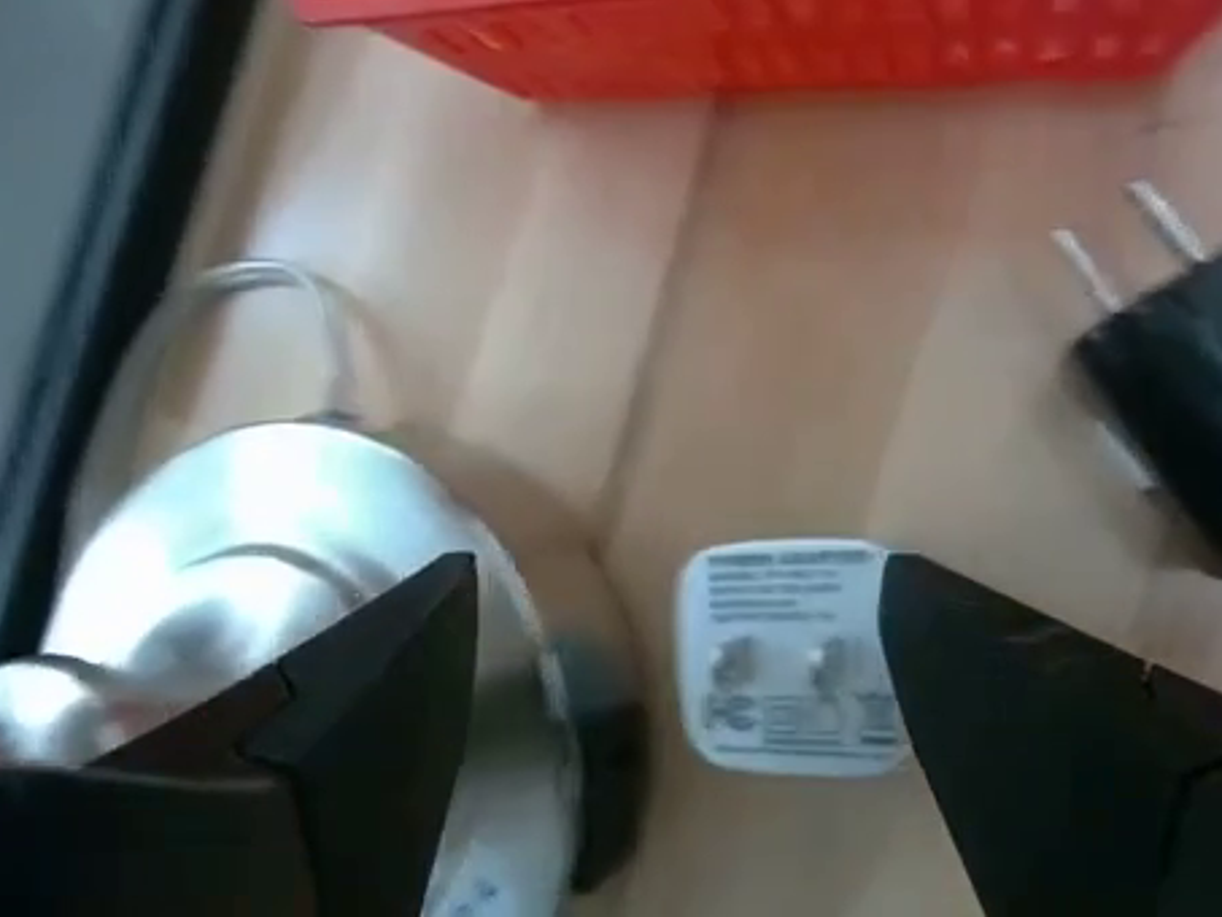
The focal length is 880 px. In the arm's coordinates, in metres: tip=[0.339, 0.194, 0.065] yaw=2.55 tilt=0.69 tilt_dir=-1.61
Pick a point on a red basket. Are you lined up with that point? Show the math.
Red basket: pixel (786, 14)
Going straight down, the gripper lands at: (734, 599)
Gap right in the picture ≈ 0.015 m
Gap up in the picture ≈ 0.089 m
Picture right, in the arm's axes = (cos(yaw), sin(yaw)) = (cos(2.55), sin(2.55)) = (-0.830, 0.558)
Picture up, in the arm's axes = (-sin(yaw), cos(yaw)) = (-0.558, -0.830)
Move = gap right × picture right + gap up × picture up = 0.015 × (-0.830, 0.558) + 0.089 × (-0.558, -0.830) = (-0.062, -0.065) m
Goal = tip + move = (0.339, 0.194) + (-0.062, -0.065) = (0.277, 0.129) m
Length of the move = √((-0.062)² + (-0.065)²) = 0.090 m
Lined up (within 0.02 m)? 0.090 ≥ 0.02, so no
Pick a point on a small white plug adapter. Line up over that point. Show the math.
Small white plug adapter: pixel (791, 654)
Going straight down, the gripper lands at: (734, 599)
Gap right in the picture ≈ 0.008 m
Gap up in the picture ≈ -0.008 m
Picture right, in the arm's axes = (cos(yaw), sin(yaw)) = (cos(2.55), sin(2.55)) = (-0.830, 0.558)
Picture up, in the arm's axes = (-sin(yaw), cos(yaw)) = (-0.558, -0.830)
Move = gap right × picture right + gap up × picture up = 0.008 × (-0.830, 0.558) + (-0.008) × (-0.558, -0.830) = (-0.002, 0.011) m
Goal = tip + move = (0.339, 0.194) + (-0.002, 0.011) = (0.337, 0.205) m
Length of the move = √((-0.002)² + 0.011²) = 0.011 m
Lined up to begin with (within 0.02 m)? 0.011 < 0.02, so yes
